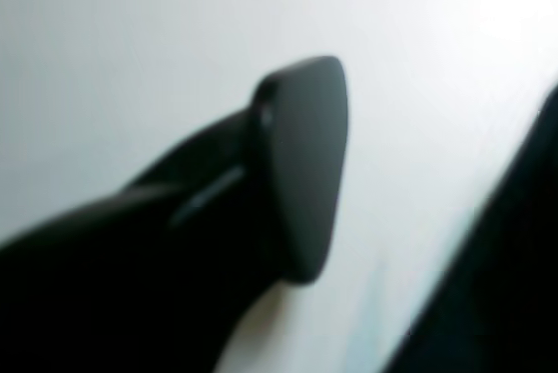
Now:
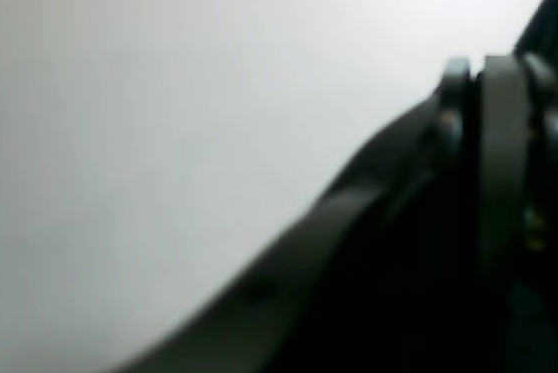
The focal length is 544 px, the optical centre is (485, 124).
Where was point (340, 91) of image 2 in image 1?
[358, 295]
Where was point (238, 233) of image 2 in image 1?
out of view
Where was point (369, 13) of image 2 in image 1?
[383, 227]
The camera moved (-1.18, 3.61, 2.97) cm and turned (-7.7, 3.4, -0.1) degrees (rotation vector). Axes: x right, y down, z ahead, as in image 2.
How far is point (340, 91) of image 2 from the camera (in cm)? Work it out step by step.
Match in image 1: (358, 295)
Lens distortion: small
With the camera's turn undone = (358, 295) rotated by (7.7, -3.4, 0.1) degrees = (328, 219)
Disparity in y = 219 - 91 = 128 px
Pixels from centre = 219 - 124 = 95 px
Depth = (focal length · move down - pixels from centre · move ahead) / disparity = (544 · 3.61 - 95 · 2.97) / 128 = (1963.84 - 282.15) / 128 = 1681.69 / 128 = 13.1 cm
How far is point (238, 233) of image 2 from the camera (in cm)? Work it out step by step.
Match in image 1: out of view, so can't triangulate
Depth ≈ 12.3 cm
